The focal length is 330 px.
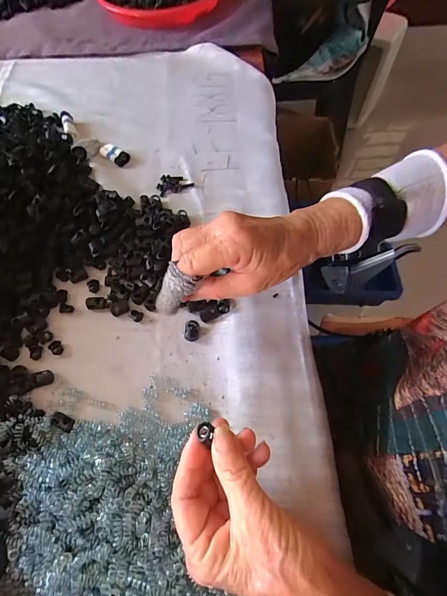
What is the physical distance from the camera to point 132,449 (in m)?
0.26

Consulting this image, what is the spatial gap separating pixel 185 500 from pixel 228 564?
0.04 meters

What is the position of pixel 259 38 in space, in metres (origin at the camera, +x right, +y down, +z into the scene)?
(0.052, -0.408, 0.580)

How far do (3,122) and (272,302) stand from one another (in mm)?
457

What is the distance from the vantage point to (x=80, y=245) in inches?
14.31

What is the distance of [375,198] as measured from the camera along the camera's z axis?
0.29 metres

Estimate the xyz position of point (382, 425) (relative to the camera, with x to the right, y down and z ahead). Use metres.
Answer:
(0.153, 0.126, 0.328)

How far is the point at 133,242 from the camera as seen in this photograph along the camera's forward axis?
14.95 inches

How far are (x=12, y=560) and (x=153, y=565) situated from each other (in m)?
0.10

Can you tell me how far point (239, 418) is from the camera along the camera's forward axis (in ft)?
0.93

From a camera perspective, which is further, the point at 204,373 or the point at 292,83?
the point at 292,83

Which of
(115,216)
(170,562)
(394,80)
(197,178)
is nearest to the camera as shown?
(170,562)

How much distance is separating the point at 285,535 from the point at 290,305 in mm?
218

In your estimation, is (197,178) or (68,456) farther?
(197,178)

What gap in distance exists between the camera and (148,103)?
52.1 cm

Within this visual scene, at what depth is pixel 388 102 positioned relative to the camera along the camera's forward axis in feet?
4.47

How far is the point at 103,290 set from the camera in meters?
0.36

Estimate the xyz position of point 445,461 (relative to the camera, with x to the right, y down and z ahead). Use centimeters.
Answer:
(16.3, 12.3, 25.1)

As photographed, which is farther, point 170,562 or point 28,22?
point 28,22

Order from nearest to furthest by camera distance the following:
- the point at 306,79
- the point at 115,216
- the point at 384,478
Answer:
1. the point at 384,478
2. the point at 115,216
3. the point at 306,79

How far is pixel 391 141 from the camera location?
140.4 cm

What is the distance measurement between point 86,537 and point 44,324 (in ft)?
0.67

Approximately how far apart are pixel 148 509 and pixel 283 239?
231 millimetres
